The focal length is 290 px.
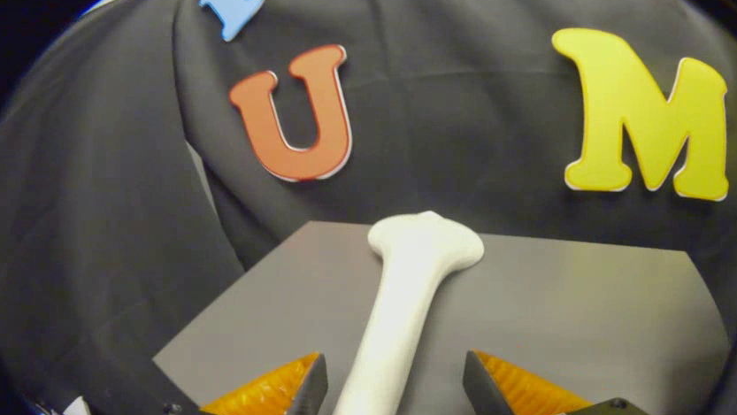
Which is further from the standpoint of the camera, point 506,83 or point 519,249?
point 506,83

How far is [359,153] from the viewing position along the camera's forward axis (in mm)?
483

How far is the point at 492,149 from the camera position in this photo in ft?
1.313

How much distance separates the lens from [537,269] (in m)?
0.198

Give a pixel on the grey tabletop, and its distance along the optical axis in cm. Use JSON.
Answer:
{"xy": [602, 312], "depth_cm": 13.4}

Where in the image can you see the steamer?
(398,321)

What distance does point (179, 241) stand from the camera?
557 mm

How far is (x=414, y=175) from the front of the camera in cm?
46.4

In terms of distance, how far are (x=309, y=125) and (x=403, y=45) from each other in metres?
0.229

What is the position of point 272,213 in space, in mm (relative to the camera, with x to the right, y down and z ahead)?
(-212, 11, 608)

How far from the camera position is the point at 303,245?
0.314 meters

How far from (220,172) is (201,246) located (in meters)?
0.209

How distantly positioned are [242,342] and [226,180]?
1.678 ft

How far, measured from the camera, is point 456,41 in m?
0.336

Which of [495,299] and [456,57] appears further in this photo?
[456,57]

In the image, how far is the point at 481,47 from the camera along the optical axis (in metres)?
0.328

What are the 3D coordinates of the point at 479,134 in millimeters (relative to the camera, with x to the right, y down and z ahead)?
(162, -131, 396)

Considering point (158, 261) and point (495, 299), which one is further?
point (158, 261)

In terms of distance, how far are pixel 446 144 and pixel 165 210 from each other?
1.972 feet
